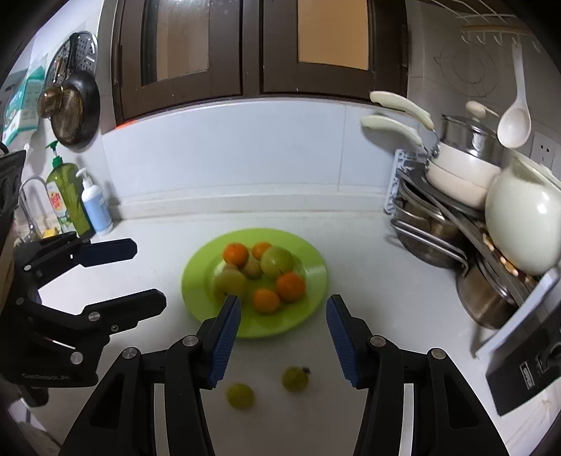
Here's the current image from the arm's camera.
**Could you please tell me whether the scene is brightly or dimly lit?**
The scene is brightly and fairly evenly lit.

**In terms of distance from the camera, does point <186, 240> exceed point <350, 278>? Answer yes or no.**
yes

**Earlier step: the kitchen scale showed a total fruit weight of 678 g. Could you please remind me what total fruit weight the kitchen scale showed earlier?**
678 g

**Of point <255, 129> and the worktop at pixel <368, 281>, which has the smaller depth?**
the worktop at pixel <368, 281>

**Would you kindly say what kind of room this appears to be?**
A kitchen

**Give the 3D distance separating the worktop at pixel <368, 281> and point <281, 152>. Report lengths in m.**
0.307 metres

**Which is farther from the spot the photo was taken from, point <178, 332> or point <320, 279>?**
point <320, 279>

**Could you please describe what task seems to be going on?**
Moving fruit to or from a plate

